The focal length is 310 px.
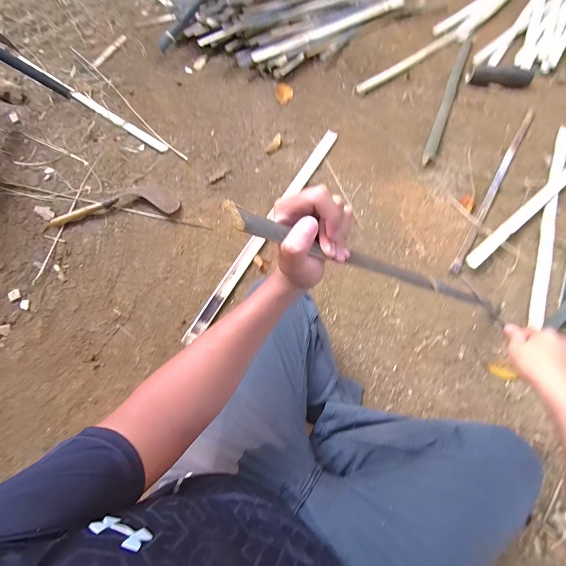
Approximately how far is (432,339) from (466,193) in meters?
0.55

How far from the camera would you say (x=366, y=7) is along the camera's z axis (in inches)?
57.98

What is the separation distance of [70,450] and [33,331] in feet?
2.37

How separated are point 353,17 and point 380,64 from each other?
32.4cm

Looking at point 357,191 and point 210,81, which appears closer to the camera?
point 357,191

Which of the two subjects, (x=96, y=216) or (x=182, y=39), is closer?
(x=96, y=216)

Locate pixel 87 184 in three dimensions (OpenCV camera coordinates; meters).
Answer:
(-0.663, -0.335, 1.041)

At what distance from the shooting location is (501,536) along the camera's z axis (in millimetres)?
458

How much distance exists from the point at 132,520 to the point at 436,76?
1.71 m

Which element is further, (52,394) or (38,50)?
(38,50)

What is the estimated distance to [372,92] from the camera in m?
1.27

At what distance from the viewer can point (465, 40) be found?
1439 mm

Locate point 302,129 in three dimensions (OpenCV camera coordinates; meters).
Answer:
(0.074, -0.581, 1.158)

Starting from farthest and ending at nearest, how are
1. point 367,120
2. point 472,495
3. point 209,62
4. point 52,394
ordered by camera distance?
1. point 209,62
2. point 367,120
3. point 52,394
4. point 472,495

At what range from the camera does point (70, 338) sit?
2.690ft

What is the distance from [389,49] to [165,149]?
1095mm

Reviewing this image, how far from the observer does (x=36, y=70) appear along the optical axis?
3.946ft

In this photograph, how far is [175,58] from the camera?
130.2cm

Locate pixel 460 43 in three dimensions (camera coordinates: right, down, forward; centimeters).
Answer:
(82.9, -111.5, 142.8)

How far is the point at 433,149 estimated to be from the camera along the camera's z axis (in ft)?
3.53

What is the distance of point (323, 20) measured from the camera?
1.38 metres

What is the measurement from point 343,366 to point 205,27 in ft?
4.92

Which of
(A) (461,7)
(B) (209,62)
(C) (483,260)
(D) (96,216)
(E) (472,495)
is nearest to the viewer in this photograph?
(E) (472,495)
